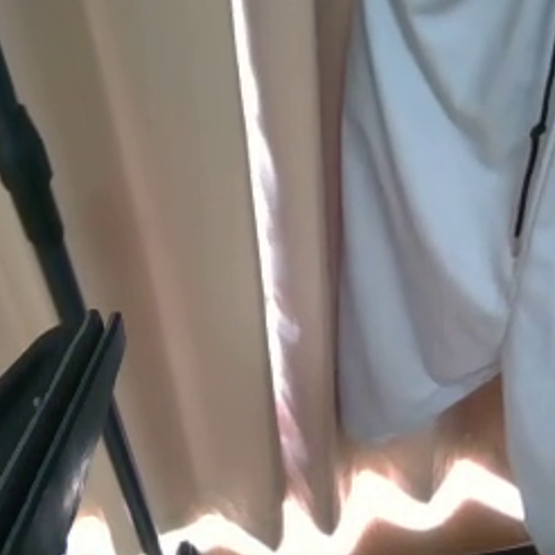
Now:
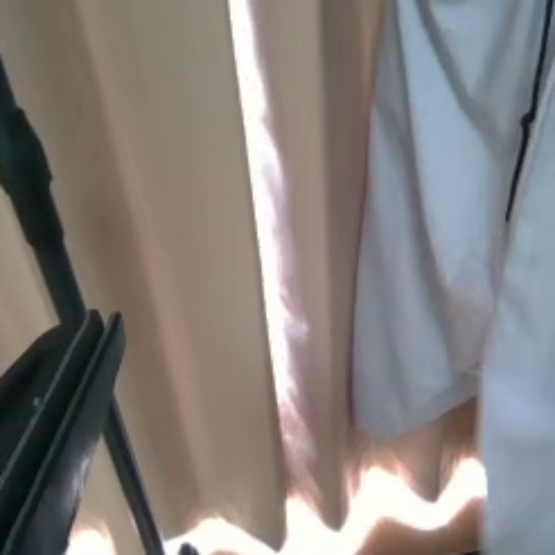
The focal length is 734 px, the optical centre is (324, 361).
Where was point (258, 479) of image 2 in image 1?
[256, 478]
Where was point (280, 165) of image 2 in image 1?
[273, 167]
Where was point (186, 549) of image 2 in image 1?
[184, 547]
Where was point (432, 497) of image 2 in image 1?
[424, 498]
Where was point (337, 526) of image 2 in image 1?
[330, 529]
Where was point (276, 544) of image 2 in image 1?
[273, 544]
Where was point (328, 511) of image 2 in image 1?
[320, 513]
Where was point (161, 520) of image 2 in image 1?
[159, 518]
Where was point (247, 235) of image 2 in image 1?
[248, 235]
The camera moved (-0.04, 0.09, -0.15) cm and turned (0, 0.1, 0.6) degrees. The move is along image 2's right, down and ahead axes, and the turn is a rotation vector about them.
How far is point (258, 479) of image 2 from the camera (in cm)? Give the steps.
Match in image 1: (256, 478)
Lens distortion: small
With the camera's turn undone = (256, 478) rotated by (0, -0.1, -0.6) degrees = (256, 479)
Shift in x = 256 − 258 = -2 px, too small to triangulate
Estimated depth ≈ 99.3 cm
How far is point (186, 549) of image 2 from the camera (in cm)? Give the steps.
Match in image 1: (184, 547)
Lens distortion: small
With the camera's turn undone = (184, 547) rotated by (0, -0.1, -0.6) degrees = (185, 549)
Shift in x = 185 − 186 = -1 px, too small to triangulate
Estimated depth ≈ 110.7 cm
